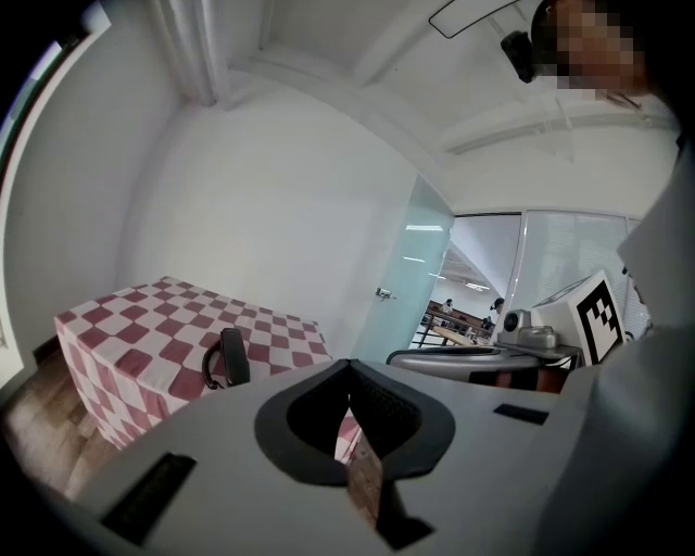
- What depth would a depth sensor at the camera report for the phone at <230, 357>?
A: 30 centimetres
B: 17 centimetres
C: 86 centimetres
D: 51 centimetres
- A
- Depth check: is the spot at <341, 249> in front of the spot at <310, 201> from the camera's point of view?
A: Yes
B: No
- B
- Need the closer of the spot at <403, 187> and the spot at <274, 191> to the camera.
A: the spot at <403, 187>
B: the spot at <274, 191>
- B
